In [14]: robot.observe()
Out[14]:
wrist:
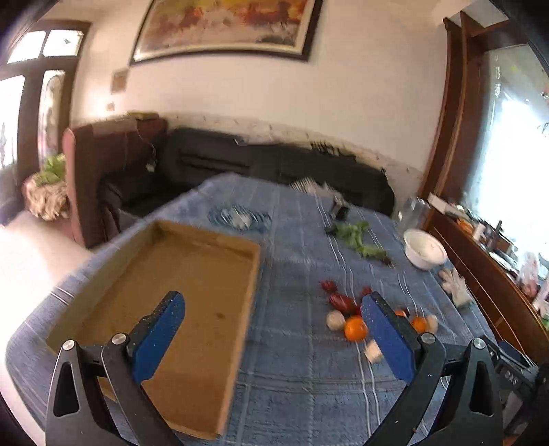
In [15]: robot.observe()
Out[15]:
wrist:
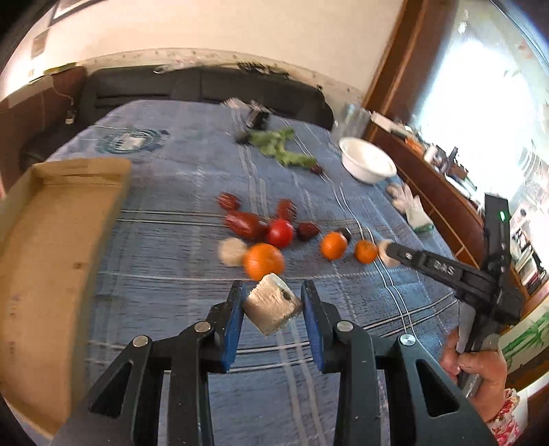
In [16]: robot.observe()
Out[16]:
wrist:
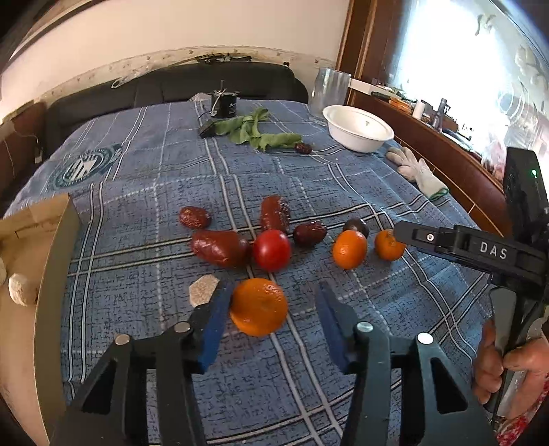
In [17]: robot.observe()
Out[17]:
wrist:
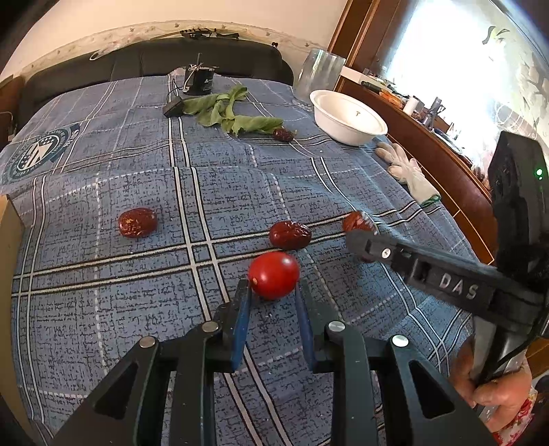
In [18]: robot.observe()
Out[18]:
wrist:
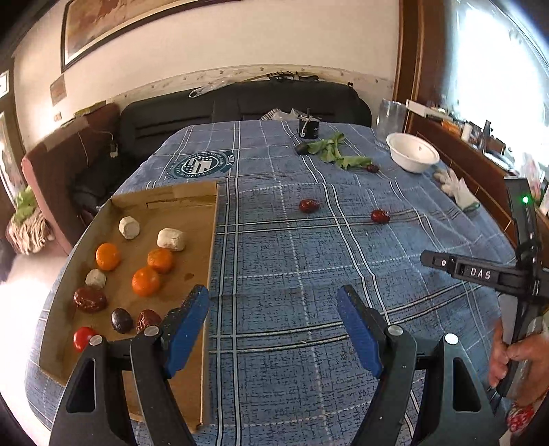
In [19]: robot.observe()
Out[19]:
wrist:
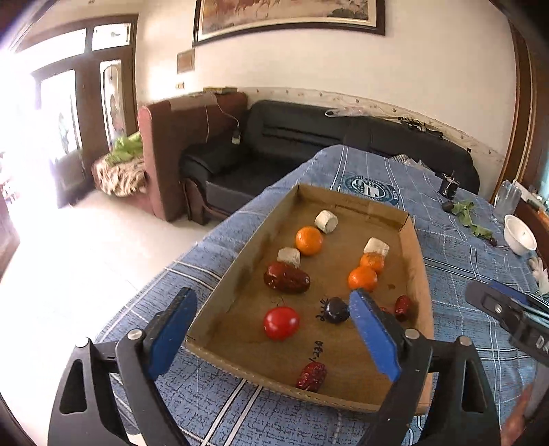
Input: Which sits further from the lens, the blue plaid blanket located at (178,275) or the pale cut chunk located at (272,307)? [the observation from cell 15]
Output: It would be the blue plaid blanket.
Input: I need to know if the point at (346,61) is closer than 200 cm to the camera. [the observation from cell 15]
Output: Yes
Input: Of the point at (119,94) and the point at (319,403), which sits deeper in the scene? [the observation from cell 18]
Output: the point at (119,94)
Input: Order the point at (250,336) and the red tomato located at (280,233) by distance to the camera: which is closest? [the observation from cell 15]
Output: The point at (250,336), by the look of it.
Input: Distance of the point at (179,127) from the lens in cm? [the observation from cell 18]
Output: Around 120.4 cm.
